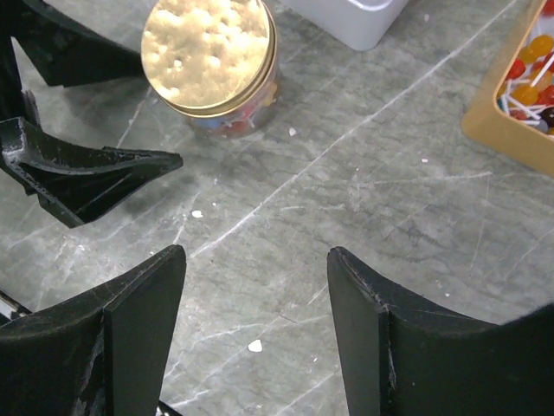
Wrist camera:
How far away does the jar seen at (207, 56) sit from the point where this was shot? 219 millimeters
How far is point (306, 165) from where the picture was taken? 280 millimeters
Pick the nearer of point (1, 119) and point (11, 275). Point (1, 119)
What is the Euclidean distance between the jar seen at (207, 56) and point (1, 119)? 119 millimeters
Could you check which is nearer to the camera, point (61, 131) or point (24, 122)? Point (24, 122)
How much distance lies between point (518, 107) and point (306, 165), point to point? 149 millimeters
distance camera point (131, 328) 93 millimeters
